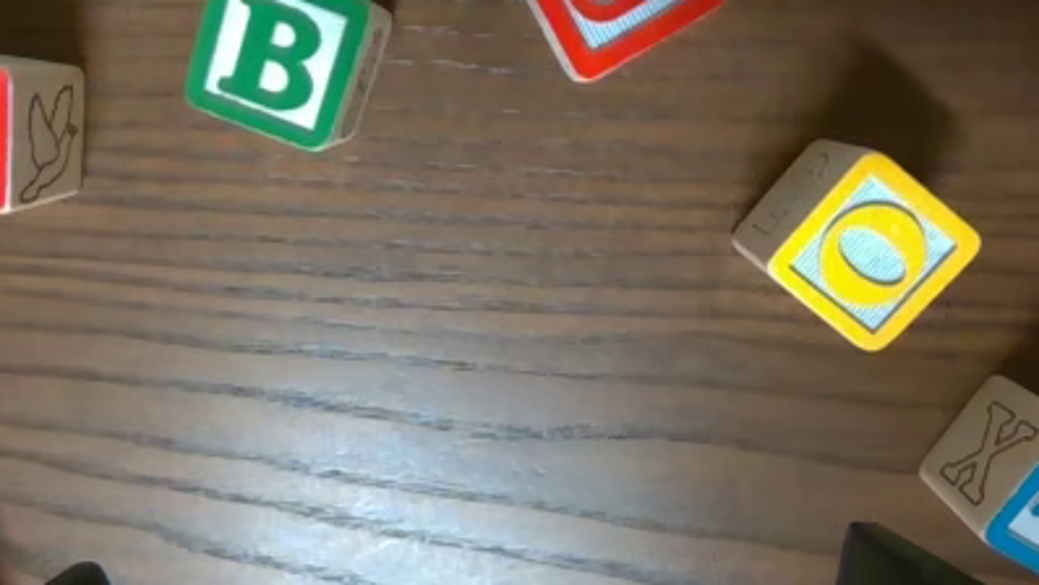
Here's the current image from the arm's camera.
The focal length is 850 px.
Input: width of the yellow-faced cube at pixel [852, 233]? A rough figure will do.
Output: 4 cm
Input: Checking: how far is the yellow-faced cube at pixel [852, 233] from my camera right now? A rough figure will do.
Output: 16 cm
